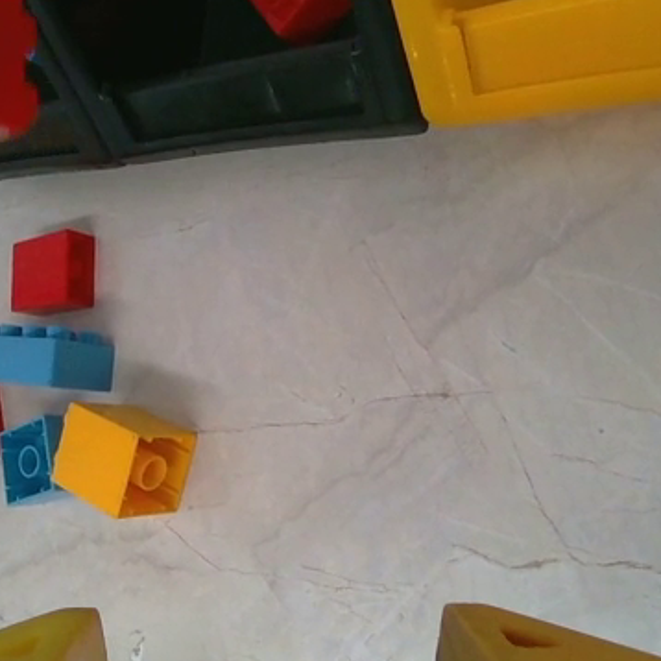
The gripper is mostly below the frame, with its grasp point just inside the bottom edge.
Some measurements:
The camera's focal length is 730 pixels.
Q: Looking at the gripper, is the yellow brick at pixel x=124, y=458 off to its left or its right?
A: The answer is left.
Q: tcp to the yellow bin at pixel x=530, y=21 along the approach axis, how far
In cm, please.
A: Approximately 11.9 centimetres.
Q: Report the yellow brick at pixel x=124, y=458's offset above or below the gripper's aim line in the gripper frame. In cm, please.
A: Move 6.6 centimetres down.
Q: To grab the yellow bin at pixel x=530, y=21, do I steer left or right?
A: Confirmed: right.
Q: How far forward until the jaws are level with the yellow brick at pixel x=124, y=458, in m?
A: The yellow brick at pixel x=124, y=458 is 0.146 metres ahead.
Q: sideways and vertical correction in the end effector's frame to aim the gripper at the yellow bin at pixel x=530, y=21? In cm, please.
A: You'd move 6.2 centimetres right and 7.2 centimetres up.
